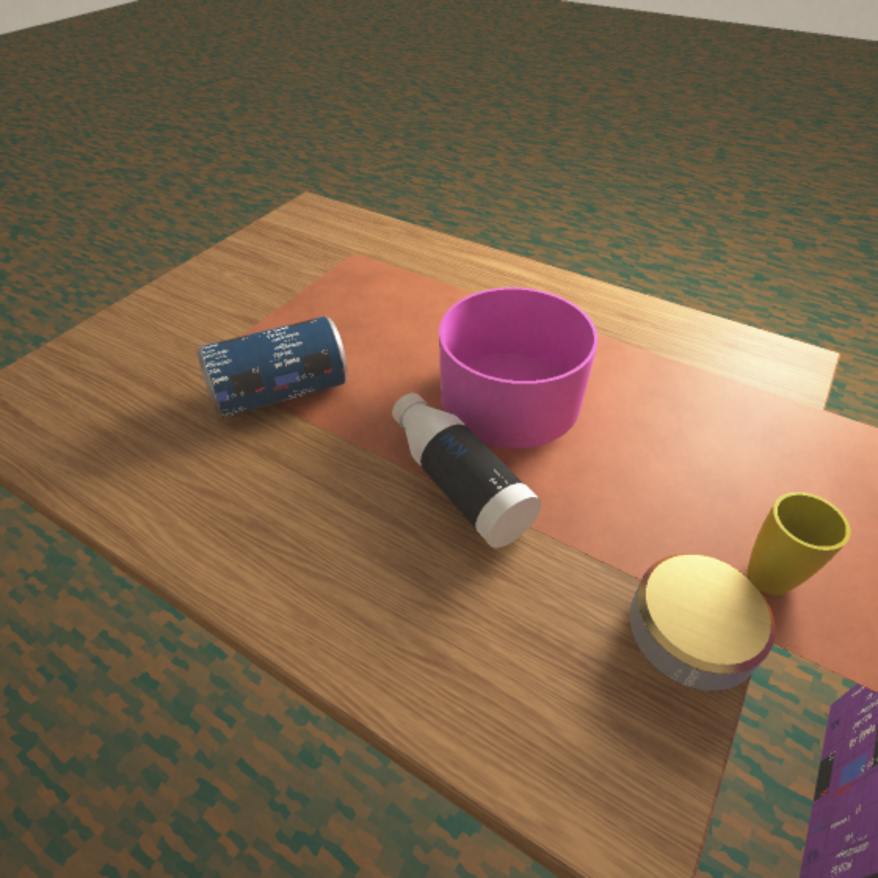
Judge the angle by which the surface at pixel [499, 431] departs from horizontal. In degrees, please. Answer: 88°.
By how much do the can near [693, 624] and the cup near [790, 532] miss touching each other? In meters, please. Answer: 0.017 metres.
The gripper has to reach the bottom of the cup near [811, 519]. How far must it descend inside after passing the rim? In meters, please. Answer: 0.062 metres.
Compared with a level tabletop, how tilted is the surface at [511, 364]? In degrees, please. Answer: 0°.
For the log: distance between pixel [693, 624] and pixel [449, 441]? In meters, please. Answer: 0.211 metres.
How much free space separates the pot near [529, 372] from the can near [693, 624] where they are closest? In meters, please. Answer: 0.149 metres.
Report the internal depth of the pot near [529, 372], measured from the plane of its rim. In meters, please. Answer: 0.074 metres.
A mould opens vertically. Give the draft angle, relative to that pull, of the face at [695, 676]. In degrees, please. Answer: 1°.
